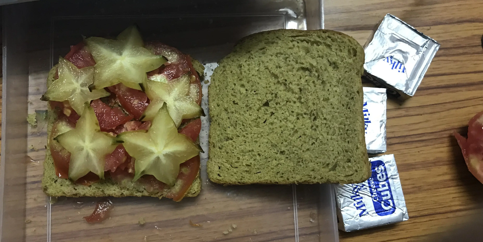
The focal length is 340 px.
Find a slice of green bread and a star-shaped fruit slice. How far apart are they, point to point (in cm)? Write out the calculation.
Slice of green bread: at (104, 185), depth ≈ 23.4 cm
Star-shaped fruit slice: at (159, 148), depth ≈ 21.7 cm
Offset across the image ≈ 4.9 cm
Depth offset = 23.4 - 21.7 = 1.7 cm
Distance = sqrt(offset across the image^2 + depth offset^2) = sqrt(4.9^2 + 1.7^2) = 5.2 cm
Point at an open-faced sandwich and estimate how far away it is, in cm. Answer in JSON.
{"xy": [124, 120], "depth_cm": 23.0}
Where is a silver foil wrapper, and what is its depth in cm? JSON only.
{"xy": [398, 57], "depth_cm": 24.1}
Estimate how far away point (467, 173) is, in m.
0.249
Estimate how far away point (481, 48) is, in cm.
26.0
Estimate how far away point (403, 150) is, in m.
0.251
